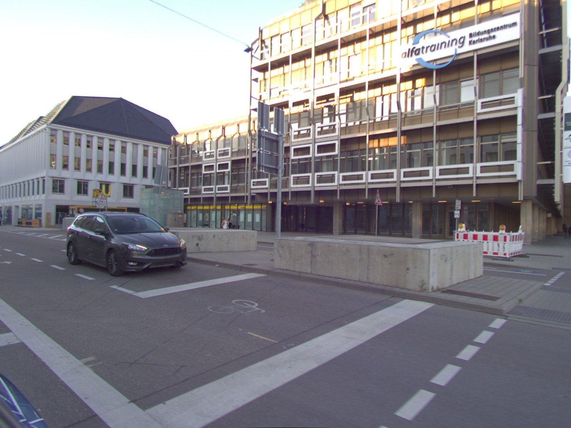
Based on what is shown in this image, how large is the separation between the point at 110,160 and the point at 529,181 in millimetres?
51638

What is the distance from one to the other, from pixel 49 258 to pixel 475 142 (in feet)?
76.7

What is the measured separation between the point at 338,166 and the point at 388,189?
4330mm

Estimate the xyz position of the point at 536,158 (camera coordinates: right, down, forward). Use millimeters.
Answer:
(15546, -3359, 21884)

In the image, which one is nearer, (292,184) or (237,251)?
(237,251)

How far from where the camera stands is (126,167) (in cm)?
5454

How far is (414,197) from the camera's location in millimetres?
26007

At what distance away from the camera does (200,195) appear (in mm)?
45431

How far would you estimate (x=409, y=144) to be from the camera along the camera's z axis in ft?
87.1

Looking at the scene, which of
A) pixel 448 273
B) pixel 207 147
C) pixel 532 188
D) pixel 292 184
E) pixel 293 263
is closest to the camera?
pixel 448 273

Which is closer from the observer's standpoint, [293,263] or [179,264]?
[293,263]

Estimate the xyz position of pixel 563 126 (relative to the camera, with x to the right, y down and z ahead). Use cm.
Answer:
(1670, -512, 2121)

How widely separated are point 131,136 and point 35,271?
5153cm

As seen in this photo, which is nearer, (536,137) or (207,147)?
(536,137)

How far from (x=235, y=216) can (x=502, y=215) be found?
27144mm

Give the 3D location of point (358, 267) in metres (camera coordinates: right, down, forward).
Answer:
(1.48, 1.06, 7.21)

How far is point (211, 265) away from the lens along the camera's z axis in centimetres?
983

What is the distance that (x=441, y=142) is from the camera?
2524 cm

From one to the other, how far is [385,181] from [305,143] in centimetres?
818

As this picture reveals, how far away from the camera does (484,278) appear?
8406mm

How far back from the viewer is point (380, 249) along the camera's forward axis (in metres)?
6.88

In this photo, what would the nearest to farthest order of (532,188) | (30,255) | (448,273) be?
(448,273) < (30,255) < (532,188)

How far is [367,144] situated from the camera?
2734 cm
